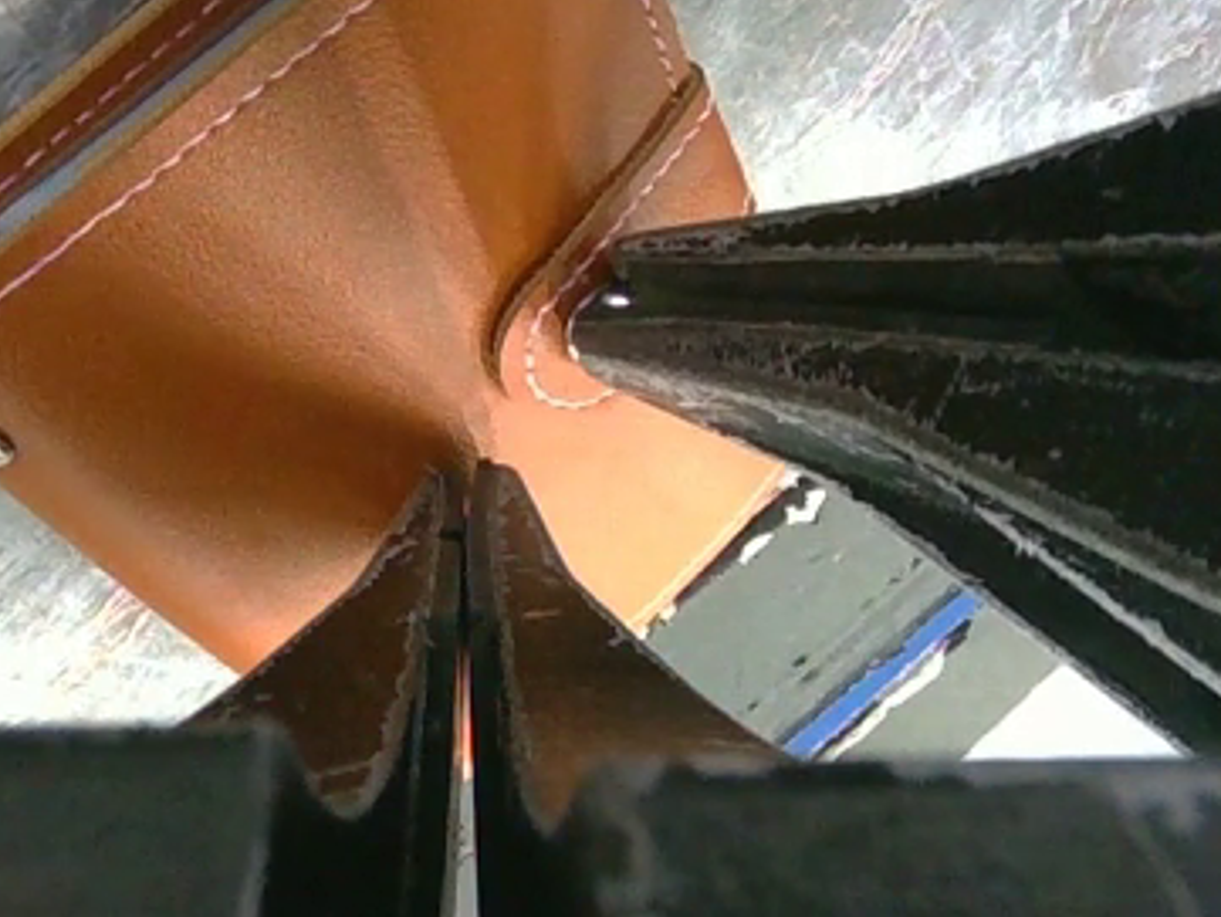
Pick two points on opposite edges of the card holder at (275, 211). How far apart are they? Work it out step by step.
Physical span ≈ 8.0 cm
Edges: (99, 564), (689, 62)
Span in the image = √((689 - 99)² + (564 - 62)²) = 775 px
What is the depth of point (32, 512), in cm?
12.6
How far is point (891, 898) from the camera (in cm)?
3.2
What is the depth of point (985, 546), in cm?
12.8
